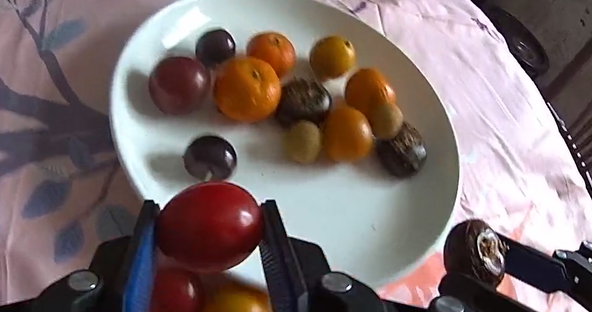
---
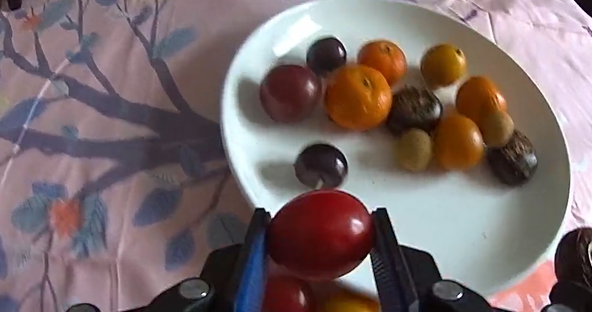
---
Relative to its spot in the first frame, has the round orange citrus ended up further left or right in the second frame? right
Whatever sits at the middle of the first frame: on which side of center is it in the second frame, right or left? right
